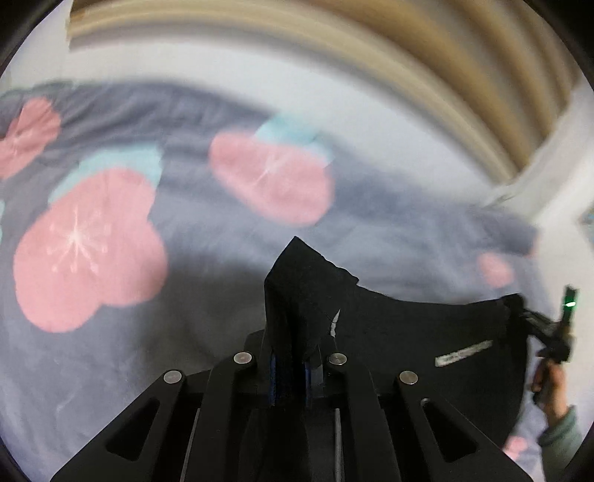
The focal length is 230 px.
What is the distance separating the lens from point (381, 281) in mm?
335

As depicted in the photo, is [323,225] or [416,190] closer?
[323,225]

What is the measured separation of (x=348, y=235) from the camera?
36.1 cm

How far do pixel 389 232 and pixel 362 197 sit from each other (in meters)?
0.09

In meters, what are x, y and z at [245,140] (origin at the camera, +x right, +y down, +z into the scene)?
(-0.078, -0.187, 0.345)

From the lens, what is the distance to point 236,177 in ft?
1.03

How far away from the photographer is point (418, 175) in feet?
1.83

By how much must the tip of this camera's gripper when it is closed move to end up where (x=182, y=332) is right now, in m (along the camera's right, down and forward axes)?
(-0.104, 0.040, 0.059)

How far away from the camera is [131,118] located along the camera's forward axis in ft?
0.91

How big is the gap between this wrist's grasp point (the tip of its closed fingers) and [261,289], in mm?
122

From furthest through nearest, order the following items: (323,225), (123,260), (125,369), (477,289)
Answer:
(477,289), (323,225), (123,260), (125,369)

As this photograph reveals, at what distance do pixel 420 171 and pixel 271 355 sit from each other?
2.126ft

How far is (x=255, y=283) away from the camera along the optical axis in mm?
249

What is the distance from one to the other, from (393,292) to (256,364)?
305mm

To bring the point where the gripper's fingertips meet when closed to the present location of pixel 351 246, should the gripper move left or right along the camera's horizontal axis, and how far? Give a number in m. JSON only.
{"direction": "right", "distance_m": 0.092}

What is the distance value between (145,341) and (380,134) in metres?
0.58

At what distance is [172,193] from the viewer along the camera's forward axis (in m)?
0.26

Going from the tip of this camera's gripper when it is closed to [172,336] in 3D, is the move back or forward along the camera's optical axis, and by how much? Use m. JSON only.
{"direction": "forward", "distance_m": 0.052}

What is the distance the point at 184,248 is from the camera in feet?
0.76

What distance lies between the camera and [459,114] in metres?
0.36

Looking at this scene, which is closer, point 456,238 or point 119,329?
point 119,329

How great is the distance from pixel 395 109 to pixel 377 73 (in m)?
0.10

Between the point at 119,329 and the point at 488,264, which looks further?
the point at 488,264

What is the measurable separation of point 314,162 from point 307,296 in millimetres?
324

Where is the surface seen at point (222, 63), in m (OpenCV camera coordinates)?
(-0.131, -0.352, 0.304)

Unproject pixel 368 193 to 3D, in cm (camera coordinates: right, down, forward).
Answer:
(14.4, -11.3, 41.1)

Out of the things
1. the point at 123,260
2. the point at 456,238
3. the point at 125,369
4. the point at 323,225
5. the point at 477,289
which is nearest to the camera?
the point at 125,369
